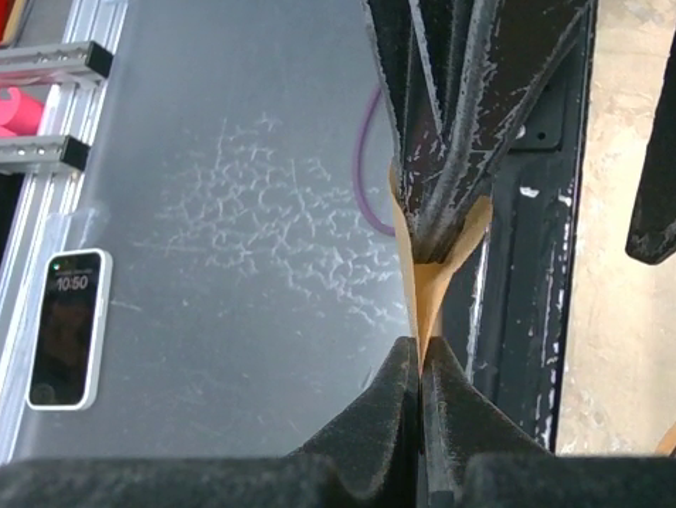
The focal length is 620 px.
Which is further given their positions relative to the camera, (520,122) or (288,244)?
(288,244)

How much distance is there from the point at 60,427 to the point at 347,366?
30.4 centimetres

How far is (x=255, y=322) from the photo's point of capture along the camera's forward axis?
538 mm

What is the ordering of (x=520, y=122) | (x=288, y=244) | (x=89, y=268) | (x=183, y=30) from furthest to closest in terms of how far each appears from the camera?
(x=183, y=30) → (x=89, y=268) → (x=288, y=244) → (x=520, y=122)

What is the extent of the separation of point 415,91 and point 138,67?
64.2 centimetres

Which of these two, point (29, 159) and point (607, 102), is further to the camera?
point (29, 159)

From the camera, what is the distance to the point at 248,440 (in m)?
0.511

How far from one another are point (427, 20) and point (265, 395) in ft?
1.453

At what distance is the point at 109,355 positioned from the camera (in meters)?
0.605

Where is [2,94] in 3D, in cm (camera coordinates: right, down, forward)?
(-39.0, -18.6, 79.2)

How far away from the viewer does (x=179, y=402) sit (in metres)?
0.554

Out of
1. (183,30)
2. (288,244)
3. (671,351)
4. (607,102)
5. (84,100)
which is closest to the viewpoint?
(671,351)

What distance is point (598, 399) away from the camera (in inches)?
15.68

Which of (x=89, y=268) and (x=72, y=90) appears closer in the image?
(x=89, y=268)

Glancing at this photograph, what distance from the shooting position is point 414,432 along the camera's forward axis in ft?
0.303

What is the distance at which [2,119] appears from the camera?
76.4 centimetres

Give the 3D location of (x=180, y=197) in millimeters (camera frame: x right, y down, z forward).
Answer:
(-147, -53, 617)

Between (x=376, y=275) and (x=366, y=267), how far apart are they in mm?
12

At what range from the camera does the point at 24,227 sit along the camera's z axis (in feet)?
2.340

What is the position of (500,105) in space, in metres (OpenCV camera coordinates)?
(0.027, -0.024, 0.100)

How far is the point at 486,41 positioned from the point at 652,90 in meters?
0.417

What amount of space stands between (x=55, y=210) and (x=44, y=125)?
108 millimetres

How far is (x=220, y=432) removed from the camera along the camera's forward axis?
52.6 centimetres
